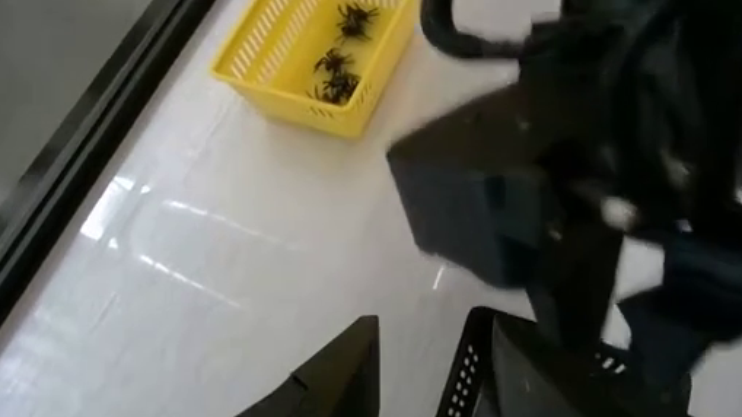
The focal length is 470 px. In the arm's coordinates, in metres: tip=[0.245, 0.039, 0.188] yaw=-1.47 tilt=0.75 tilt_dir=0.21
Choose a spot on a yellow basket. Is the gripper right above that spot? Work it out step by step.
Yellow basket: pixel (284, 32)
Spot straight below the gripper: (445, 398)
Gap right in the picture: about -0.116 m
Gap up in the picture: about 0.287 m
Picture right, in the arm's axes = (cos(yaw), sin(yaw)) = (cos(-1.47), sin(-1.47)) = (0.101, -0.995)
Picture up, in the arm's axes = (-sin(yaw), cos(yaw)) = (0.995, 0.101)
Move = gap right * picture right + gap up * picture up = -0.116 * (0.101, -0.995) + 0.287 * (0.995, 0.101) = (0.274, 0.144) m
Goal = tip + move = (0.245, 0.039) + (0.274, 0.144) = (0.519, 0.183) m
Length of the move = sqrt(0.274^2 + 0.144^2) = 0.310 m
Lined up (within 0.02 m)? 0.310 >= 0.02, so no
